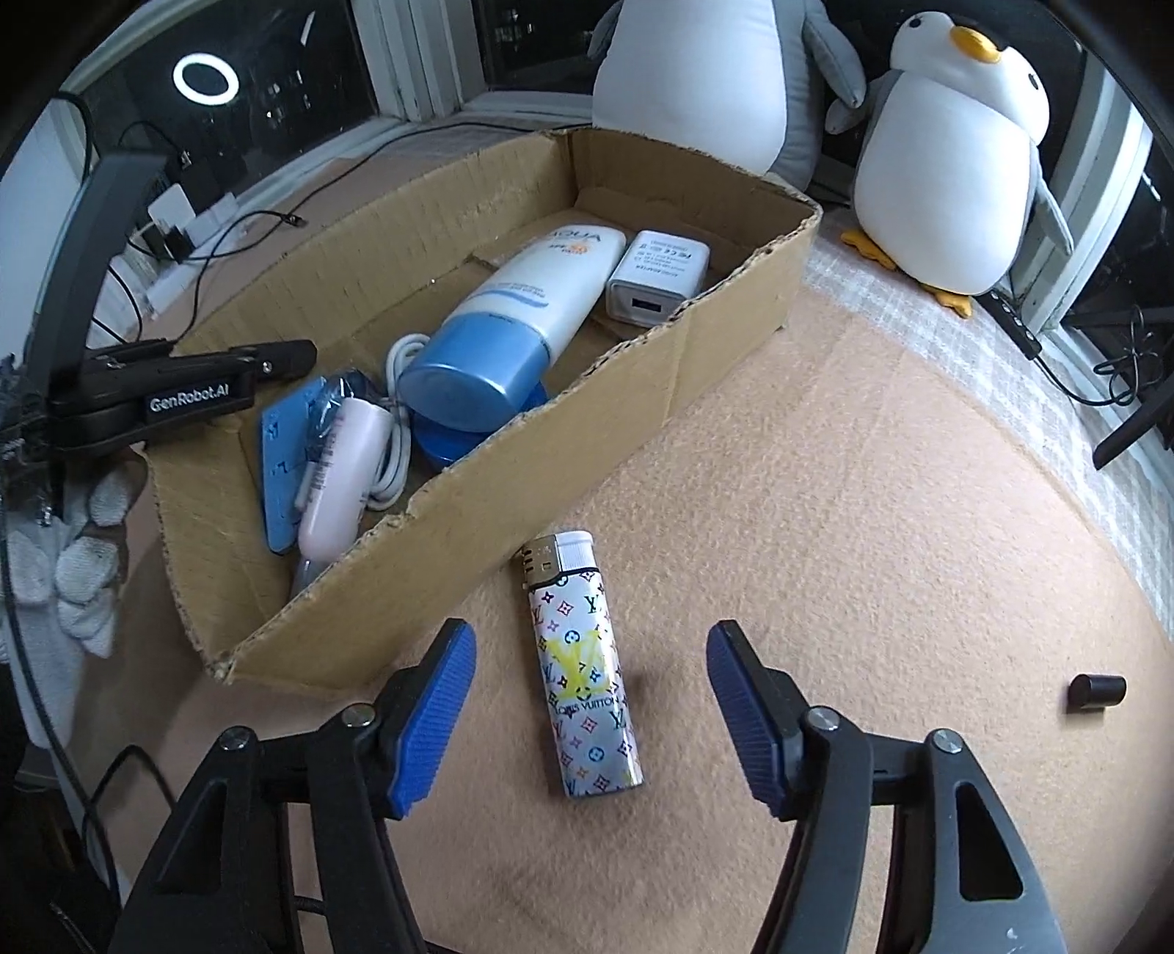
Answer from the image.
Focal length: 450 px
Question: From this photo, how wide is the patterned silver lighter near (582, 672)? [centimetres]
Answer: 2.3 centimetres

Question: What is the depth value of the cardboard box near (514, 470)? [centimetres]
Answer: It's roughly 10.6 centimetres from the lens.

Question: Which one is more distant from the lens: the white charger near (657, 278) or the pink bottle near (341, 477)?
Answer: The white charger is farther.

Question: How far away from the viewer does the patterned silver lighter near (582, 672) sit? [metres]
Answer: Somewhere near 0.126 metres.

